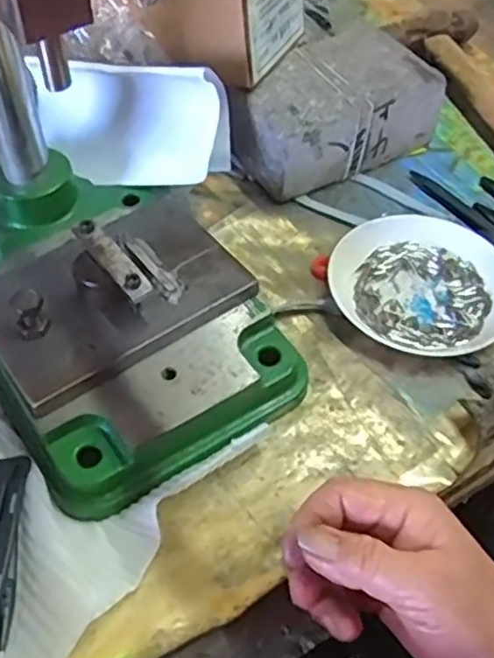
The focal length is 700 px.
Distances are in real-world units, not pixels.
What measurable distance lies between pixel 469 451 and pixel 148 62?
337 mm

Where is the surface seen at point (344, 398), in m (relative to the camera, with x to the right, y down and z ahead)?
(0.058, 0.041, 0.427)

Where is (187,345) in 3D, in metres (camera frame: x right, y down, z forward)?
(-0.034, 0.009, 0.403)

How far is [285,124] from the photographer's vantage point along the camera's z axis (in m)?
0.50

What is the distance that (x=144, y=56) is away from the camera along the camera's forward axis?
1.617 feet

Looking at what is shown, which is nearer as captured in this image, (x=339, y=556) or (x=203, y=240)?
(x=339, y=556)

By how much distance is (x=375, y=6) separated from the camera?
721mm

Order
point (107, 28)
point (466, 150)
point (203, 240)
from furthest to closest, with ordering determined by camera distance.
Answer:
point (466, 150), point (107, 28), point (203, 240)

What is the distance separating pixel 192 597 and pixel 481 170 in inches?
15.41

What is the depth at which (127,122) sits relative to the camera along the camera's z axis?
1.641 feet

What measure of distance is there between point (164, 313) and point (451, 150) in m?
0.30

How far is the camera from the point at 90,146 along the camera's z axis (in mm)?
518

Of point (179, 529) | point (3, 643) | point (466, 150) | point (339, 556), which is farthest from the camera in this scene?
point (466, 150)

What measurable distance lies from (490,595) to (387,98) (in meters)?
0.36

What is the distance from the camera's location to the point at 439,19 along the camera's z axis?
0.64 meters

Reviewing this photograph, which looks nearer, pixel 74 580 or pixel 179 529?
pixel 74 580

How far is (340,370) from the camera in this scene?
44.1 cm

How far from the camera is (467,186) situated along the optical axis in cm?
54.6

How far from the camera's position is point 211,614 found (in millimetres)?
342

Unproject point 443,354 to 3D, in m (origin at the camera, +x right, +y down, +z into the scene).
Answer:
(0.121, 0.015, 0.444)

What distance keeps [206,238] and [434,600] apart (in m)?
0.25

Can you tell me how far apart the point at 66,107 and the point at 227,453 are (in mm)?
288

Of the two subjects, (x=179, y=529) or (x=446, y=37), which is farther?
(x=446, y=37)
